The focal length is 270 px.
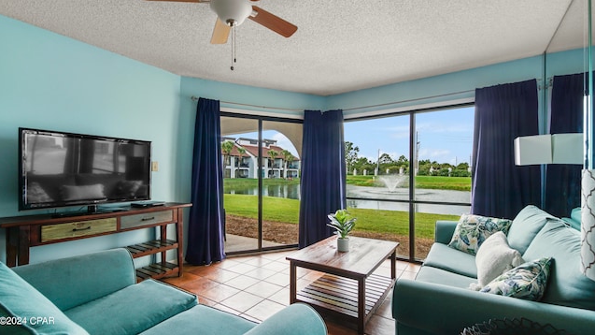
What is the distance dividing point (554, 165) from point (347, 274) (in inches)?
92.9

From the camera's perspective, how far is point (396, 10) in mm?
2087

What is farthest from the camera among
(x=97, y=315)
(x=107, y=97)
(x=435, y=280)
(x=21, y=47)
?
(x=107, y=97)

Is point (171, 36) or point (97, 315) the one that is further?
point (171, 36)

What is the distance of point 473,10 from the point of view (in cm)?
209

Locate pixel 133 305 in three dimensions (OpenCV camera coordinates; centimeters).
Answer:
(-91, 76, 149)

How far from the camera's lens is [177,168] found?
140 inches

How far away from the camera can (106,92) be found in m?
2.82

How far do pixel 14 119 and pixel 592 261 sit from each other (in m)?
3.73

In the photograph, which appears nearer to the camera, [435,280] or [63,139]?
[435,280]

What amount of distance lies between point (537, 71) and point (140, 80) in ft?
14.5

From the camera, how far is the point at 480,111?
3068 millimetres

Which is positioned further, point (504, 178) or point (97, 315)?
point (504, 178)

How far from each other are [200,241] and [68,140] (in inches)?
71.9

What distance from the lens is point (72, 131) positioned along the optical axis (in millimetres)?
2582

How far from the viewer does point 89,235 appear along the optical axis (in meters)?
2.34

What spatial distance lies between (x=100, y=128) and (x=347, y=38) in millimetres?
2647

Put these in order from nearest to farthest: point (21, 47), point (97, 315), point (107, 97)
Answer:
point (97, 315) < point (21, 47) < point (107, 97)

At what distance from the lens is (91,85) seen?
2702 millimetres

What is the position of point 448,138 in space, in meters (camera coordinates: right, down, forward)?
(2.11, -0.41, 3.75)

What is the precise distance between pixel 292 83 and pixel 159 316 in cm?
319

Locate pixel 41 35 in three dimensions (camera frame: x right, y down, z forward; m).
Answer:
(-2.27, -1.17, 2.38)

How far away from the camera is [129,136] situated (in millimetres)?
3028
